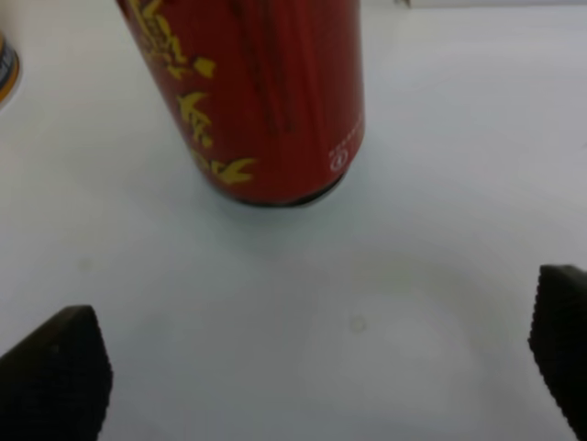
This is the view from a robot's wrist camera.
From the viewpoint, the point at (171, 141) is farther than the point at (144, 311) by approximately four centimetres.
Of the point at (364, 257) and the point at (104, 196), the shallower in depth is the point at (364, 257).
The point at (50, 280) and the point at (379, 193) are eleven centimetres apart.
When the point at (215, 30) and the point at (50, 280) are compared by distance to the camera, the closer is the point at (215, 30).
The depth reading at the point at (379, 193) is seventeen centimetres.
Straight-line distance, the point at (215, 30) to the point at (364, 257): eight centimetres.
